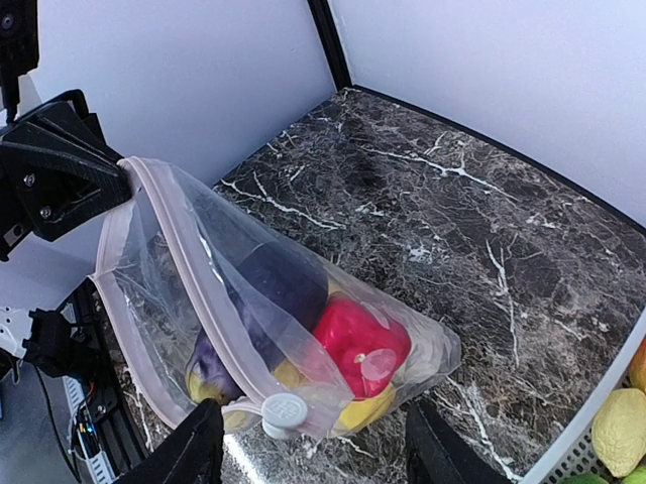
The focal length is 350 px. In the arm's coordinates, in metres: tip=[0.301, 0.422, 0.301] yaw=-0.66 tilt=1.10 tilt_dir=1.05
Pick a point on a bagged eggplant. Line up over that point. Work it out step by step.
Bagged eggplant: at (227, 313)
Spot straight below the gripper: (325, 422)
Error right in the picture ≈ -0.032 m
Error up in the picture ≈ 0.038 m
Picture right, in the arm's axes = (cos(yaw), sin(yaw)) = (cos(-0.66), sin(-0.66)) = (0.790, -0.613)
Picture up, in the arm's axes = (-sin(yaw), cos(yaw)) = (0.613, 0.790)
Move = error right × picture right + error up × picture up = -0.032 × (0.790, -0.613) + 0.038 × (0.613, 0.790) = (-0.002, 0.050) m
Target = tip + move = (0.301, 0.422) + (-0.002, 0.050) = (0.299, 0.472) m
Length of the move = √((-0.002)² + 0.050²) = 0.050 m
Lined up to begin with (within 0.02 m)? 0.050 ≥ 0.02, so no
